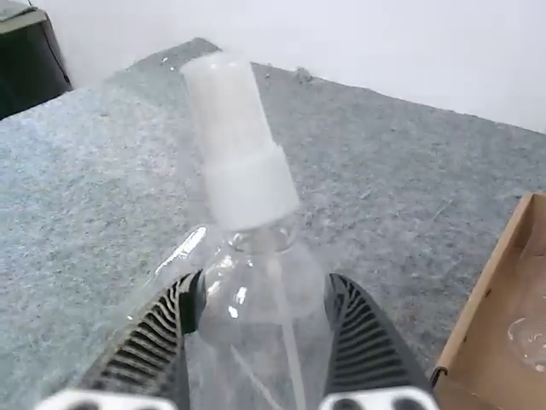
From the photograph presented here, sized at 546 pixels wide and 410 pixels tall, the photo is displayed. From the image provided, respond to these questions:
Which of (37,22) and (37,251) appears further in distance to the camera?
(37,22)

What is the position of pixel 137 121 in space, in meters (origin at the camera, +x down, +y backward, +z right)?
(-0.104, -0.480, -0.178)

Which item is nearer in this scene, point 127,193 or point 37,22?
point 127,193

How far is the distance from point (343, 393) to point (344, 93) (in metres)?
0.457

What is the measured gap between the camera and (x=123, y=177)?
0.395 meters

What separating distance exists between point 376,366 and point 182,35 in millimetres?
706

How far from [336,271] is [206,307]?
0.618 ft

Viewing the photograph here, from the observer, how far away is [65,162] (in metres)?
0.424

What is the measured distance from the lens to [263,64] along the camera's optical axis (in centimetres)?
58.0

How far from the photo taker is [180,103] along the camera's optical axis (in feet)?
1.657

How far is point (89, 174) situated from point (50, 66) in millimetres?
803

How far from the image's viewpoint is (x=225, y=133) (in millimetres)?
108

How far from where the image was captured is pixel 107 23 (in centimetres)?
81.6

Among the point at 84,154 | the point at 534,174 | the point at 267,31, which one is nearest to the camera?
the point at 534,174

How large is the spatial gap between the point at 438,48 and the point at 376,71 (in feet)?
0.259

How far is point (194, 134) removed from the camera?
0.445 metres

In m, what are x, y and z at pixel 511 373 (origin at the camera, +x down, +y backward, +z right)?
(0.097, -0.223, 0.134)

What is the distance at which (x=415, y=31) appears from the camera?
1.380 ft

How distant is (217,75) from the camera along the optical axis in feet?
0.344

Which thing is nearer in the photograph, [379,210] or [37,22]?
[379,210]

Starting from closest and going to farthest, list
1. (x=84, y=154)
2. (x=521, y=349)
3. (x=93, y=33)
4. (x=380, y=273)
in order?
(x=521, y=349)
(x=380, y=273)
(x=84, y=154)
(x=93, y=33)

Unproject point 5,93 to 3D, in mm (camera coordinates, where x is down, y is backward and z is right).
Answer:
(-295, -1009, -725)

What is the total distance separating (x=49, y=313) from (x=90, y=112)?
31.9 centimetres
